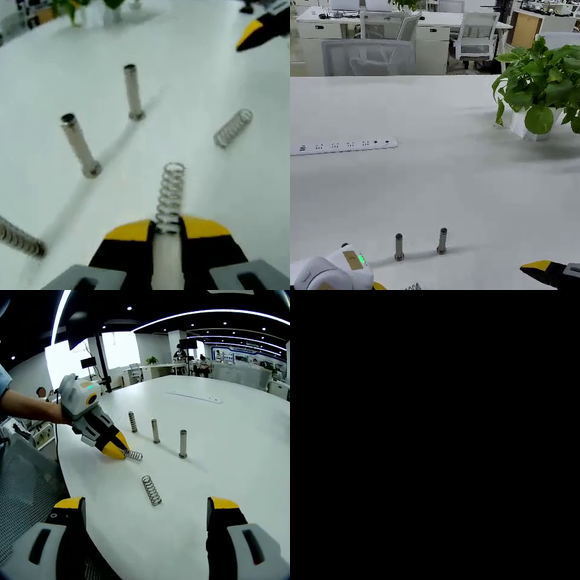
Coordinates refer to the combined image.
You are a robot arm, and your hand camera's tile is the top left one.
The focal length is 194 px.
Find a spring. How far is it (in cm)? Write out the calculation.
Position in the image: (172, 192)
Endpoints: (158, 196), (183, 199)
Size in the image = √((183 − 158)² + (199 − 196)²) = 25 px
True size ≈ 1.8 cm
Distance = focal length × true size ÷ size in the image = 194 × 1.8 ÷ 25 = 14.0 cm
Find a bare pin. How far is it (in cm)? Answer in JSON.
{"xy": [80, 145], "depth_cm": 12.8}
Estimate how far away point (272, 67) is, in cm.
29.5
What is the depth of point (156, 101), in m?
0.22
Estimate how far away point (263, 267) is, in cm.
5.0
